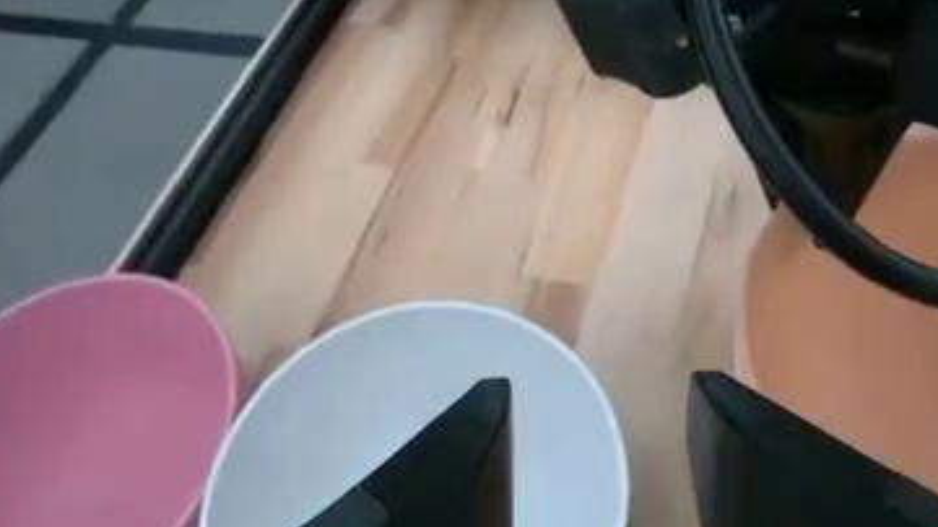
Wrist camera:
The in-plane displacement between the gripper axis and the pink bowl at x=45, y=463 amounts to 0.223 m left and 0.156 m down.
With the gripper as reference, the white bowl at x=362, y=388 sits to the left.
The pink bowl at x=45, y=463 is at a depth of 0.376 m.
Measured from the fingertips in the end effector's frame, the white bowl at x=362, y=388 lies 0.073 m left, 0.106 m down and 0.204 m forward.
